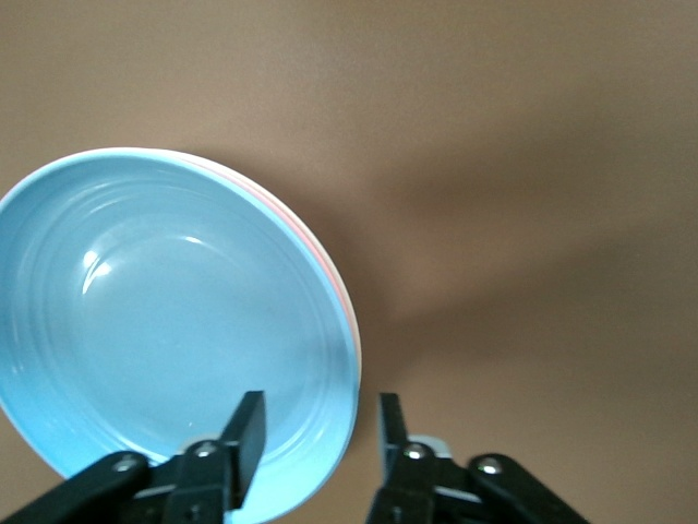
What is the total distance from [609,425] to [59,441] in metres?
0.297

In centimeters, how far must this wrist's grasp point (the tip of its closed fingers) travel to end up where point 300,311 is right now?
6.2

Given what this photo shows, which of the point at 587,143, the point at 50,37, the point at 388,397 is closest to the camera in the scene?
the point at 388,397

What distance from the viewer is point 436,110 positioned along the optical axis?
0.189 metres

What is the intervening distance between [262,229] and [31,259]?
0.122 metres

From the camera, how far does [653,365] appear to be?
0.206 m

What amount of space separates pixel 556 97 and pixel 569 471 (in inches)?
7.61

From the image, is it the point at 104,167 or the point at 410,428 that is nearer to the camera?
the point at 104,167

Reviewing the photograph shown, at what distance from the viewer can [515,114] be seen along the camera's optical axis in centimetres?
18.5

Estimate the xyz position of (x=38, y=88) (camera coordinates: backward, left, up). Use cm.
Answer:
(-21.5, 16.1, 9.0)

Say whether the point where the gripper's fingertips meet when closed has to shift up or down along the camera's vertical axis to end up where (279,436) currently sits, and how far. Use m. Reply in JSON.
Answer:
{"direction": "down", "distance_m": 0.035}

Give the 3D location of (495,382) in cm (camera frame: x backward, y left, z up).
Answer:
(-22.1, -7.6, -6.2)

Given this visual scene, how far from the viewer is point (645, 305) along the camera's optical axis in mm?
199

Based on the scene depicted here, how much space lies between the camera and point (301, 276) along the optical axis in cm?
20.5

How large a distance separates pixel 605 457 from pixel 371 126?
21.2cm

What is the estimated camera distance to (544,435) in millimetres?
225

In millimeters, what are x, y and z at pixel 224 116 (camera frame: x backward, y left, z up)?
(-204, 62, 72)

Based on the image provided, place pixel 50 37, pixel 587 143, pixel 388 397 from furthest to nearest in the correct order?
pixel 50 37 > pixel 587 143 > pixel 388 397

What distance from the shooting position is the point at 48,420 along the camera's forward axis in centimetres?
23.2

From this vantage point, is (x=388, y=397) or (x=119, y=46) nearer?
(x=388, y=397)

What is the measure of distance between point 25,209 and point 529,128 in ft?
0.772

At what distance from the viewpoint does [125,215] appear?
20.9cm

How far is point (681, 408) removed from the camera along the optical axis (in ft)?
0.687

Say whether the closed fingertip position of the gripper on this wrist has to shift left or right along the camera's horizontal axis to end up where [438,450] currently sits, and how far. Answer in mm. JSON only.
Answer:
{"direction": "right", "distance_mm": 42}

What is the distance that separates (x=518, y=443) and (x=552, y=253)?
0.107 meters

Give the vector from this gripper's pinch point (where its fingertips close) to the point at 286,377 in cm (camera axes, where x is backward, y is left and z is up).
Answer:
(-6.0, 2.4, 0.0)

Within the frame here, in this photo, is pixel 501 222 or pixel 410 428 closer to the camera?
pixel 501 222
